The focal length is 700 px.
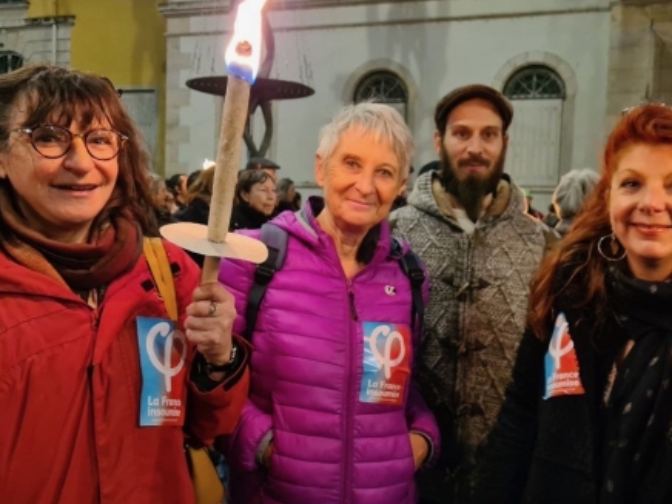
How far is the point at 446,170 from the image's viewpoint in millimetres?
2776

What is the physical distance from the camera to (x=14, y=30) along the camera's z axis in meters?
18.5

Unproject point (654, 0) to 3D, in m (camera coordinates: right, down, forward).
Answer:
(5.29, -4.18, 11.28)

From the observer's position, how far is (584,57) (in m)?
12.4

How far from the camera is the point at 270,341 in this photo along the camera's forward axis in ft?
7.02

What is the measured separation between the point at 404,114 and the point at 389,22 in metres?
1.85

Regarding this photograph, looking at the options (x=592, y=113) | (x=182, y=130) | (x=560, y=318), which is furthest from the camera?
(x=182, y=130)

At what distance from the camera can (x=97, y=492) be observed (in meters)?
1.61

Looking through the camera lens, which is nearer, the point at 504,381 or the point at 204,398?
the point at 204,398

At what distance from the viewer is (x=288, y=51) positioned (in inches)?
579

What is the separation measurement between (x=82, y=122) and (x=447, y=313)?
1.49 m

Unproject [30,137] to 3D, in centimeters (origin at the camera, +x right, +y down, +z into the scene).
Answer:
(-70, -26, 165)

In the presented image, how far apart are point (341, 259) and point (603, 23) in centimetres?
1174

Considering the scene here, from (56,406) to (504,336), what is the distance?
163 cm

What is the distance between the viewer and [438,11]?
13402mm

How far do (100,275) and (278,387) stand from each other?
70cm

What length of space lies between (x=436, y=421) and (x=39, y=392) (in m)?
1.52

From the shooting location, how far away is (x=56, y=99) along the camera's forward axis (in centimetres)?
166

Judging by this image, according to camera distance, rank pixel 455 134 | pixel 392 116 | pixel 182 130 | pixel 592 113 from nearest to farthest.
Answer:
pixel 392 116 < pixel 455 134 < pixel 592 113 < pixel 182 130

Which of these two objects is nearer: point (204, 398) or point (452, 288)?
point (204, 398)

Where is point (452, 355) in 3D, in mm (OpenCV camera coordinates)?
(445, 394, 2634)

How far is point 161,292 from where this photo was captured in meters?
1.79

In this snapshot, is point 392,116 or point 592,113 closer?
point 392,116
